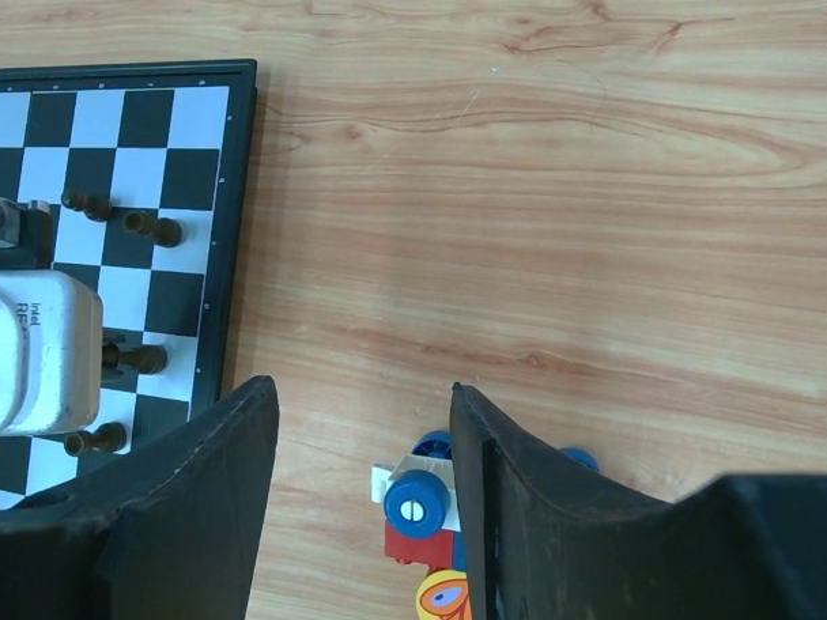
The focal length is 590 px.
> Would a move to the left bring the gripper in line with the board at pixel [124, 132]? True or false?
true
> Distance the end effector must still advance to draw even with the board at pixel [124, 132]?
226 millimeters
